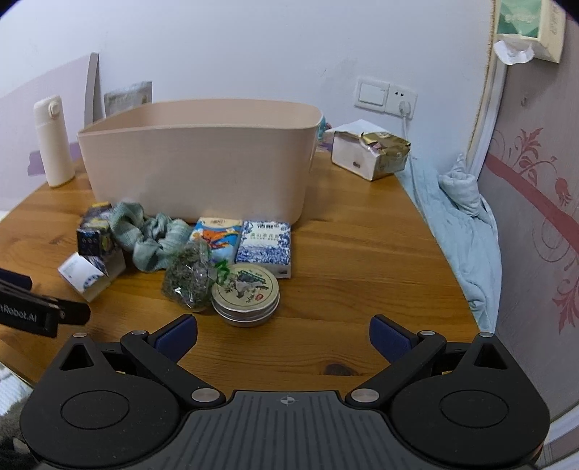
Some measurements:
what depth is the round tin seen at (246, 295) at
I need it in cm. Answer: roughly 19.9 cm
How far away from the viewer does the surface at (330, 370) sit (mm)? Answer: roughly 177 mm
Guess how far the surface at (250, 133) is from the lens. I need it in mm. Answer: roughly 215 mm
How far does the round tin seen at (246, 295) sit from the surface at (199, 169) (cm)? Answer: roughly 13.0 cm
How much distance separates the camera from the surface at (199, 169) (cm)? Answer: roughly 24.0 cm
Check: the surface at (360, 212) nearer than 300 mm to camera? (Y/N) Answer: N
